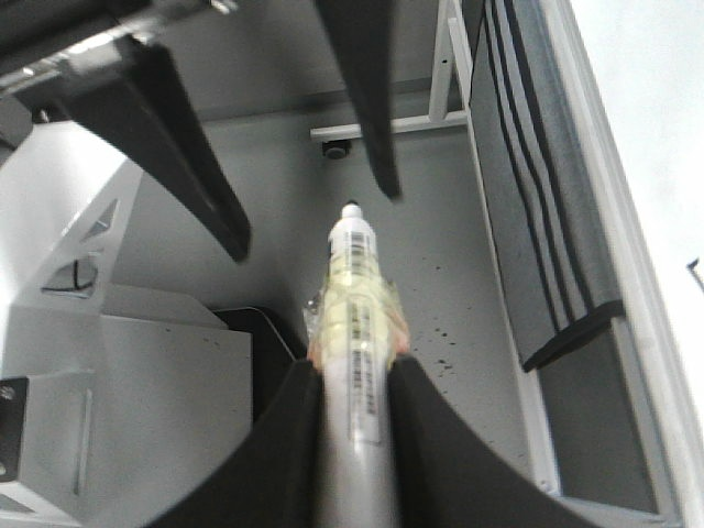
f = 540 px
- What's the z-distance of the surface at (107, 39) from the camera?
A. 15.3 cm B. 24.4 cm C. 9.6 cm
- A
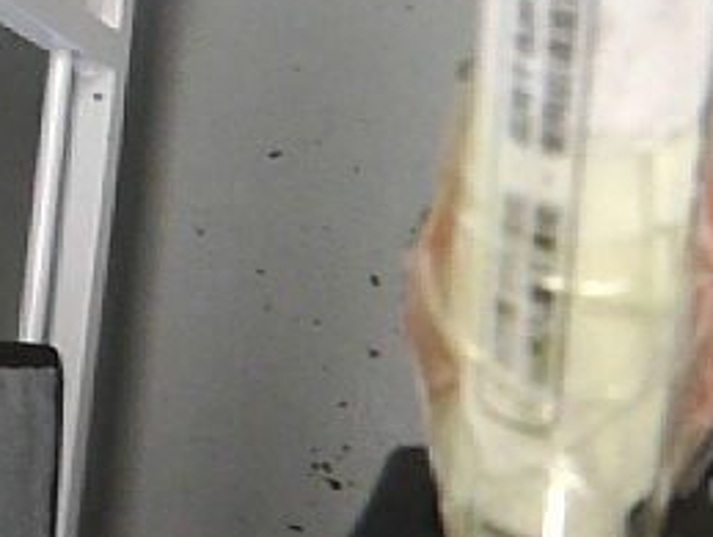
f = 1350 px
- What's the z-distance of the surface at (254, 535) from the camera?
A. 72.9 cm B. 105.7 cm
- B
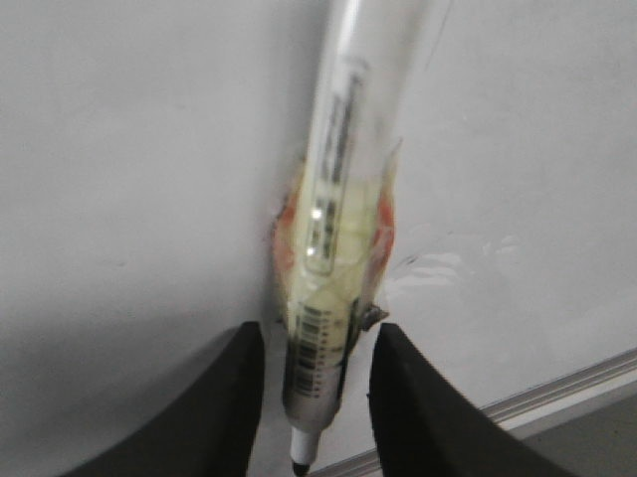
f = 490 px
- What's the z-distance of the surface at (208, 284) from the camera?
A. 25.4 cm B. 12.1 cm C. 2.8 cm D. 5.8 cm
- B
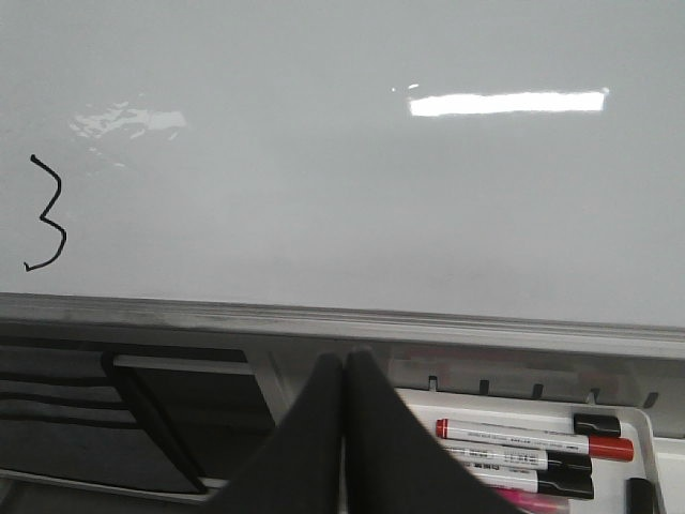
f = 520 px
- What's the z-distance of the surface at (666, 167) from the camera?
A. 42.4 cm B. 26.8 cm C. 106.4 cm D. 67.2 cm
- B
